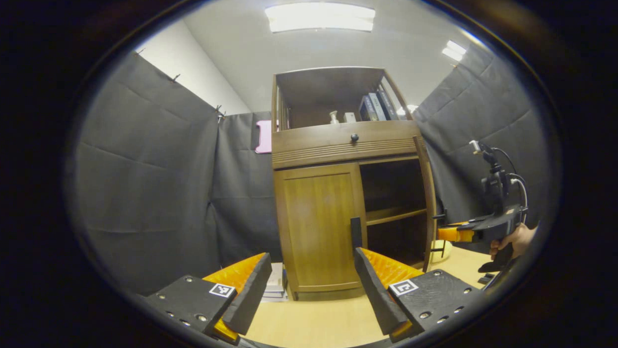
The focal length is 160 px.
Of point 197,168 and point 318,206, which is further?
point 197,168

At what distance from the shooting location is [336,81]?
75.4cm

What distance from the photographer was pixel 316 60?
1.618 metres

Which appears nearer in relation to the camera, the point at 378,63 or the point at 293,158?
the point at 293,158

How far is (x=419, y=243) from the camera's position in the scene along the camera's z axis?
0.555 metres

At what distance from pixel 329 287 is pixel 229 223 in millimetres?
834

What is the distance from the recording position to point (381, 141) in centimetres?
49.8

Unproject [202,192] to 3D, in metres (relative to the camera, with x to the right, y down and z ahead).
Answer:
(-0.717, 0.140, 0.887)

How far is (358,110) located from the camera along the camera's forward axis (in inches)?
36.29

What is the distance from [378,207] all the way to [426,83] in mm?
2660

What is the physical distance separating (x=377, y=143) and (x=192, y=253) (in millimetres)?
1122

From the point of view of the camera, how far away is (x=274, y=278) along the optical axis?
55.1 cm

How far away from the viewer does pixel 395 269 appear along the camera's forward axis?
9.1cm

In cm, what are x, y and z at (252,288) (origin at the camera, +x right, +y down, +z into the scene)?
(-4.2, 9.6, 8.4)

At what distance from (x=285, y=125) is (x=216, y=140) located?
0.719 metres

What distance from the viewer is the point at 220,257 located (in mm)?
857

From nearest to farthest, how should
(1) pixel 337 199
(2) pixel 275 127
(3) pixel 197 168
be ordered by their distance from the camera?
(1) pixel 337 199
(2) pixel 275 127
(3) pixel 197 168

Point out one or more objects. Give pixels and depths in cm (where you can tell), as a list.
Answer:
- cabinet (340, 142): 51.2 cm
- table (335, 321)
